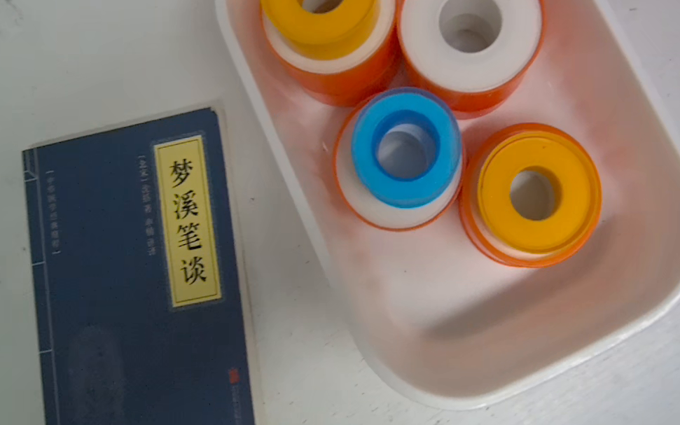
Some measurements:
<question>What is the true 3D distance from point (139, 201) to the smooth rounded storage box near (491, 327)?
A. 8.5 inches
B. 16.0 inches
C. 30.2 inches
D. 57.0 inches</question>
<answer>A</answer>
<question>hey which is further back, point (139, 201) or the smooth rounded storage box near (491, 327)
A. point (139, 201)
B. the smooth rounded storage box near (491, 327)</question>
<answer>A</answer>
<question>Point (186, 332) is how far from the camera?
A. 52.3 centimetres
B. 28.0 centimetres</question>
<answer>B</answer>
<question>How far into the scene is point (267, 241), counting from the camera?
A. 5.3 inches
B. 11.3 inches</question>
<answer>B</answer>
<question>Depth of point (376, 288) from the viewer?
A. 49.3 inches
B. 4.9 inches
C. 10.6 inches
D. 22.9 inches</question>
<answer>C</answer>
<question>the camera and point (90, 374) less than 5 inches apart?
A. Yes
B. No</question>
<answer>B</answer>
